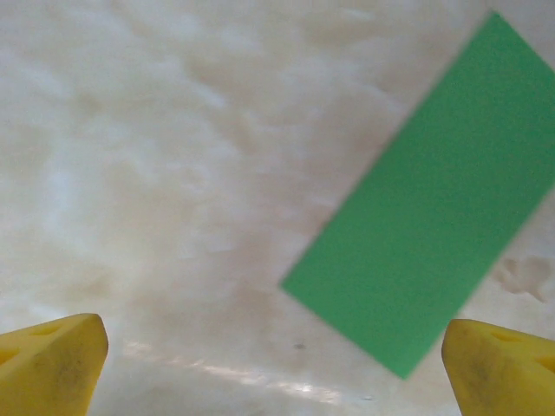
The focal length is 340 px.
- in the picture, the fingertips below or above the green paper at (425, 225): Below
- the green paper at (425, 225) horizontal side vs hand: Right
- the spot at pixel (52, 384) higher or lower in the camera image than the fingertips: Lower
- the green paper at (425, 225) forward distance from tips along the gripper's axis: 4 in
